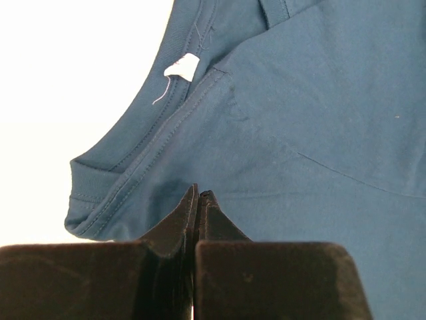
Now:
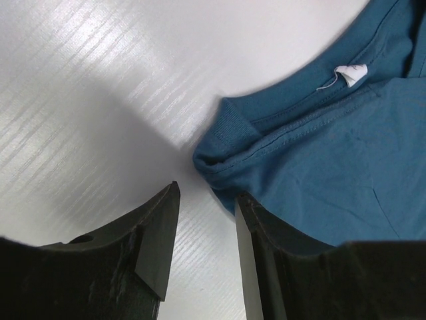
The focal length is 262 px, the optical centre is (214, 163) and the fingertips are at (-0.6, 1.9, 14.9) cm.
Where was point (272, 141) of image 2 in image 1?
[129, 176]
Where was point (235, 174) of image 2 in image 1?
[108, 222]
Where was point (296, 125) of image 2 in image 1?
[147, 148]
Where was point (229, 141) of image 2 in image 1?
[93, 196]
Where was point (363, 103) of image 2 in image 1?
[207, 90]
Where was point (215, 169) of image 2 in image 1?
[80, 229]
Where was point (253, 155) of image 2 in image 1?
[115, 198]
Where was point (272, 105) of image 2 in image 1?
[127, 139]
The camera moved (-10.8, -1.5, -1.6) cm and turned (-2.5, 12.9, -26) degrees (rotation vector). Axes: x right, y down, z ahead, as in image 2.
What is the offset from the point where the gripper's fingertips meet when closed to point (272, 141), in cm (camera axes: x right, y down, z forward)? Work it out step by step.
Same point in image 1: (129, 176)
Lens distortion: small
Without the rotation = (129, 176) rotated by (2.5, -12.9, 26) degrees = (65, 109)
Disparity in x = 65 - 272 = -207 px
Pixels from centre = 65 - 214 = -149 px
Depth = (focal length * move right - pixels from centre * move ahead) / disparity = (262 * (-10.8) - (-149) * (-1.6)) / (-207) = (-2829.6 - 238.4) / (-207) = -3068 / (-207) = 14.8 cm
Right of the camera = (x - centre x) * depth / focal length = (272 - 214) * 14.8 / 262 = 3.3 cm
Down from the camera = (y - centre y) * depth / focal length = (141 - 163) * 14.8 / 262 = -1.2 cm
Offset = (right, down, depth) - fingertips = (3.3, -1.2, 14.8) - (-0.6, 1.9, 14.9) = (3.9, -3.1, -0.1) cm
Would the fingertips close on that exact spot? no
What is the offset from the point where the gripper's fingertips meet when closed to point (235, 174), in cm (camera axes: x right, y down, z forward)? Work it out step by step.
Same point in image 1: (108, 222)
Lens distortion: small
Without the rotation = (108, 222) rotated by (2.5, -12.9, 26) degrees = (18, 144)
Disparity in x = 18 - 235 = -217 px
Pixels from centre = 18 - 214 = -196 px
Depth = (focal length * move right - pixels from centre * move ahead) / disparity = (262 * (-10.8) - (-196) * (-1.6)) / (-217) = (-2829.6 - 313.6) / (-217) = -3143.2 / (-217) = 14.5 cm
Right of the camera = (x - centre x) * depth / focal length = (235 - 214) * 14.5 / 262 = 1.2 cm
Down from the camera = (y - centre y) * depth / focal length = (174 - 163) * 14.5 / 262 = 0.6 cm
Offset = (right, down, depth) - fingertips = (1.2, 0.6, 14.5) - (-0.6, 1.9, 14.9) = (1.8, -1.3, -0.4) cm
Would the fingertips close on that exact spot? maybe
